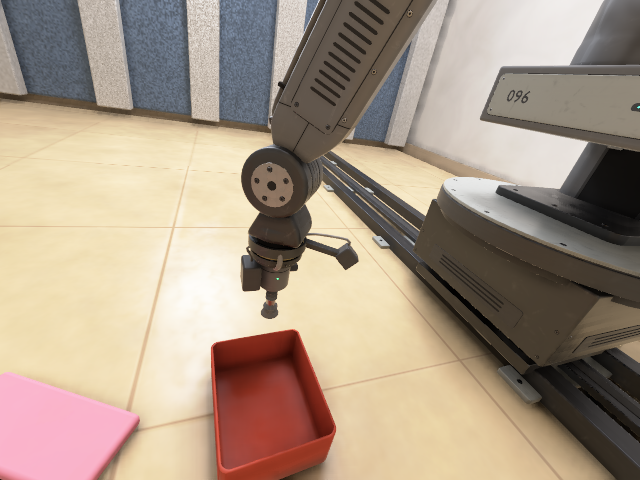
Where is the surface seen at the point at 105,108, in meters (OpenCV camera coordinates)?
(-1.424, -0.873, 1.835)

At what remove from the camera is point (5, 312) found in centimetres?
41.6

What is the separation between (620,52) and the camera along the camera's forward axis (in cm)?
34.3

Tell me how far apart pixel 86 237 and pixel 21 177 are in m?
0.44

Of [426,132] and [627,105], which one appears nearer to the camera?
[627,105]

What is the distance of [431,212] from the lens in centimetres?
60.1

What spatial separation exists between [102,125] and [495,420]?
2027 mm

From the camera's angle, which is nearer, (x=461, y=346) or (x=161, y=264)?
(x=461, y=346)

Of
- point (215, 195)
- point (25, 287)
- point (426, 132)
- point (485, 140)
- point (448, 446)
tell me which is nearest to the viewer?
point (448, 446)

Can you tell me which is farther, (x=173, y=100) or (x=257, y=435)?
(x=173, y=100)

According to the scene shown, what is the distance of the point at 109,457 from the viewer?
0.28 m

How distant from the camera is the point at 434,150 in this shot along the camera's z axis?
2.25 meters

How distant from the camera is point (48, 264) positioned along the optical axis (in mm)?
519

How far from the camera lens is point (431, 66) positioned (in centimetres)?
227.3

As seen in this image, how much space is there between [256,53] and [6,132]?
1432 millimetres

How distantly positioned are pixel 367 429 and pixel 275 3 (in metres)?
2.34

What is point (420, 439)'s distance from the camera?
35.9 centimetres

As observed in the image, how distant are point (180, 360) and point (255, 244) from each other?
0.752 ft

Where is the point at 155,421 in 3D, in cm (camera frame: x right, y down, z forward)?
(-19.3, 21.3, 32.5)

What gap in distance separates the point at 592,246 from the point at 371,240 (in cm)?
51.5

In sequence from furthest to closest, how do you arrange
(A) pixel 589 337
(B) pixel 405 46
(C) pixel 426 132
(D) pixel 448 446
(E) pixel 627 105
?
(C) pixel 426 132
(A) pixel 589 337
(D) pixel 448 446
(E) pixel 627 105
(B) pixel 405 46

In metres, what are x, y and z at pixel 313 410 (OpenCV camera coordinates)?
(-0.008, 0.217, 0.351)

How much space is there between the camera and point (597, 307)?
0.35 m
